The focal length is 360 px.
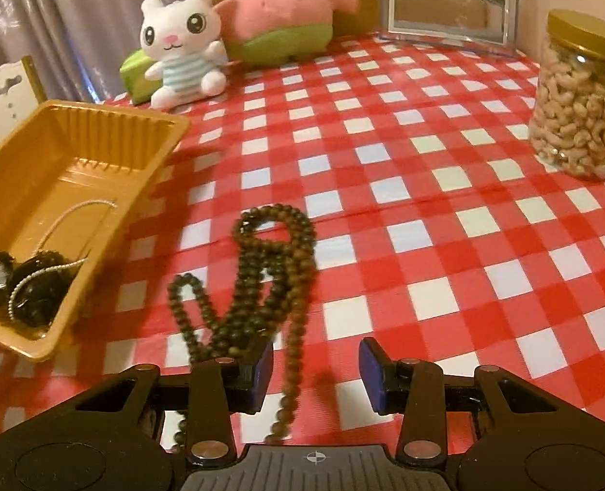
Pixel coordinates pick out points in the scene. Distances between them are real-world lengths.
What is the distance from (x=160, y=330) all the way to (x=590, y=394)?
0.28 metres

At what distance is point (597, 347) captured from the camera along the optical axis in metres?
0.16

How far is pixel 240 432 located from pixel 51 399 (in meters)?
0.16

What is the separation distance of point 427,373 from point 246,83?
51.5 centimetres

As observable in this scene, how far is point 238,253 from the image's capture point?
0.894ft

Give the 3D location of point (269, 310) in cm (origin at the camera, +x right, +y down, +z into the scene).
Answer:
(-2.1, 4.1, 22.5)

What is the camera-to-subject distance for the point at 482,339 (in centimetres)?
18.7

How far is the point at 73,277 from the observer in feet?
0.84

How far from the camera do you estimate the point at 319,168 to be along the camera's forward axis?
0.32m

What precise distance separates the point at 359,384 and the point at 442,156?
220mm

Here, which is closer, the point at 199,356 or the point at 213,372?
the point at 213,372

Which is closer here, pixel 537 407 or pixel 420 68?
pixel 537 407

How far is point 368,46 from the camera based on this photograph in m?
0.52

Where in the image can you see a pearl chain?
(69,211)

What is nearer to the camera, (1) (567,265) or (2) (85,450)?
(2) (85,450)

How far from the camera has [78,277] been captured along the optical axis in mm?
218

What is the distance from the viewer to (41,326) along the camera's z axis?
23.1cm

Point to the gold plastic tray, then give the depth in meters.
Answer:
(69, 136), 0.358 meters

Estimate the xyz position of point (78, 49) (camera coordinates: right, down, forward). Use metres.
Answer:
(-0.994, -0.869, 1.196)

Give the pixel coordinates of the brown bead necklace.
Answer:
(267, 272)
